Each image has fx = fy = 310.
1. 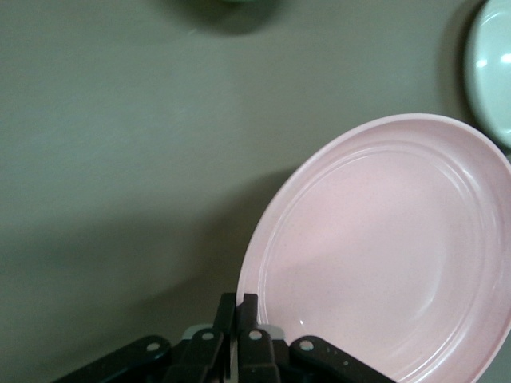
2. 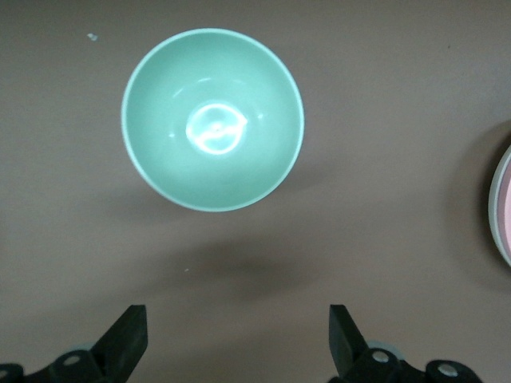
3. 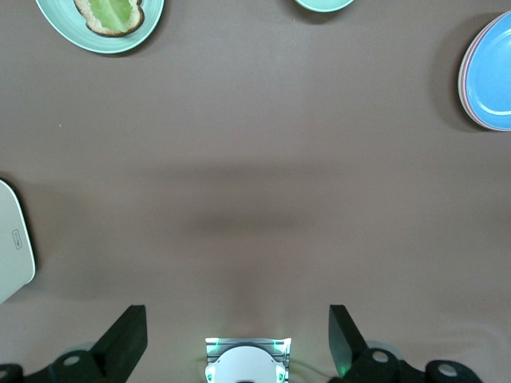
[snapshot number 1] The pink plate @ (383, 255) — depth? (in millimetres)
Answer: About 182 mm from the camera.
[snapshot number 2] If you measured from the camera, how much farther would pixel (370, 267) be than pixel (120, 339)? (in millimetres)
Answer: About 198 mm.
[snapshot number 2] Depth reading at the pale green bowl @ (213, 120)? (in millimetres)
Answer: It's roughly 273 mm from the lens.
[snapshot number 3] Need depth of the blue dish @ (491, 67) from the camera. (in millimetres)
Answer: About 532 mm.
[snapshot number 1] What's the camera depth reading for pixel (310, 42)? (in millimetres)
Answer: Estimated at 272 mm.
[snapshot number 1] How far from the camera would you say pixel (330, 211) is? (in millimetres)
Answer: The depth is 165 mm.
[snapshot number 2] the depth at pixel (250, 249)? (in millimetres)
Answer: The depth is 303 mm.
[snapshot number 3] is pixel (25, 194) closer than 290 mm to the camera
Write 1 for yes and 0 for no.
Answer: 0
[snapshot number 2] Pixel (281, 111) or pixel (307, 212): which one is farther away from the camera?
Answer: Pixel (307, 212) is deeper.
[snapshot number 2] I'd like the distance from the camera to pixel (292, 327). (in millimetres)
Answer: Somewhere near 318 mm.
